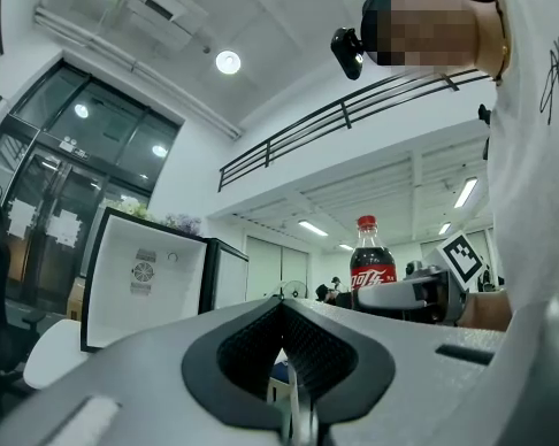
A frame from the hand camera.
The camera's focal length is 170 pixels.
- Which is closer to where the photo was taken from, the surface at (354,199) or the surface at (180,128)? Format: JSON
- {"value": "surface at (354,199)"}
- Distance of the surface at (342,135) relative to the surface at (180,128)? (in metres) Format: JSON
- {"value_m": 3.69}
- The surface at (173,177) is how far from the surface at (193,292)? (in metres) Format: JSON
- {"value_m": 3.29}
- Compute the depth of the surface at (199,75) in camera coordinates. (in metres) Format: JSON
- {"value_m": 3.00}
